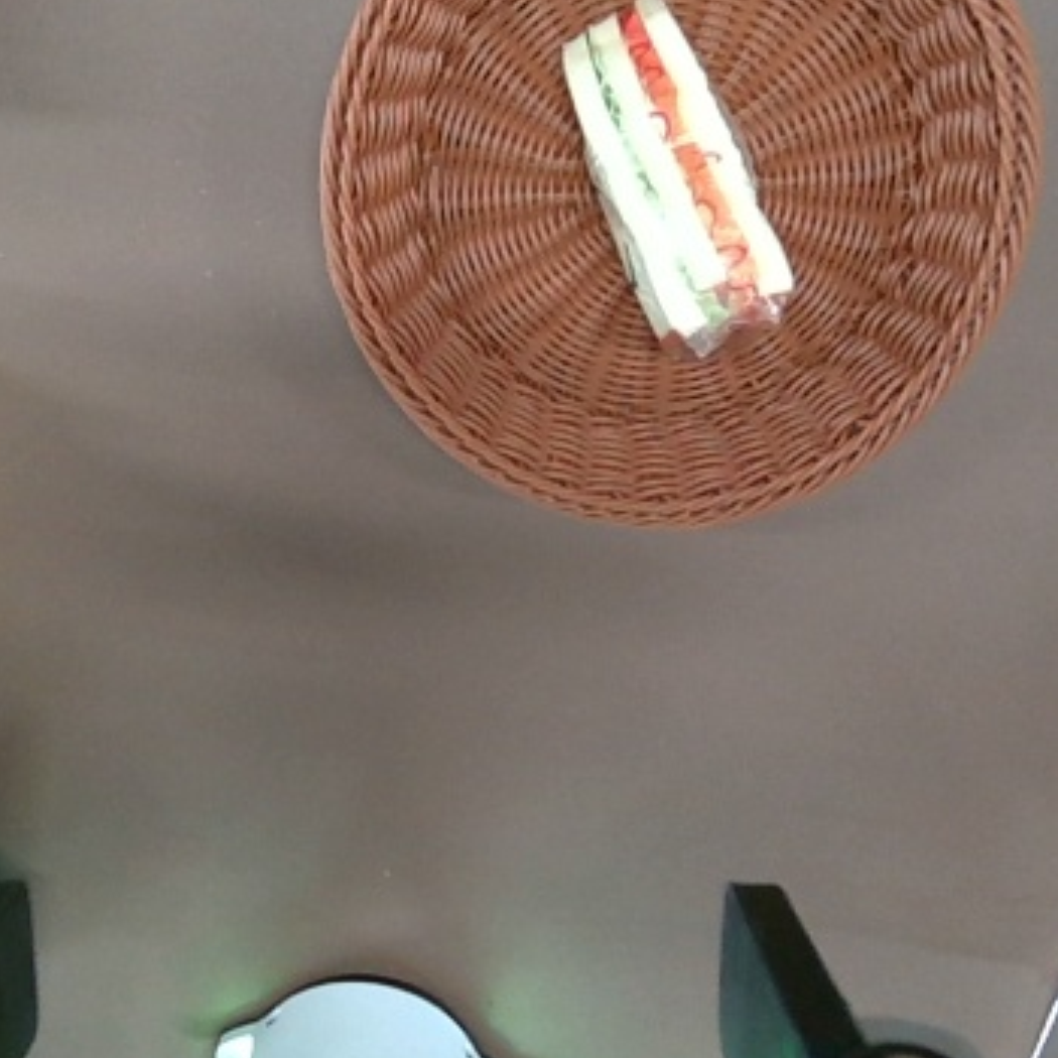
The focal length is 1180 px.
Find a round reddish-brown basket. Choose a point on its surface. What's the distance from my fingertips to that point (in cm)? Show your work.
Where the fingertips would meet: at (386, 902), depth ≈ 16.3 cm
Round reddish-brown basket: at (850, 19), depth ≈ 48.9 cm
Ahead = object depth − fingertip depth = 48.9 − 16.3 = 32.6 cm
Right of the fingertips ≈ 17.0 cm
Down from the fingertips ≈ -26.5 cm
Total distance = √(ahead² + right² + down²) = √(32.6² + 17.0² + (-26.5)²) = 45.3 cm
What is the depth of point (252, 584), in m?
0.626
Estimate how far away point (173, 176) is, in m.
0.551
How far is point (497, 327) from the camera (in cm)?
55.2
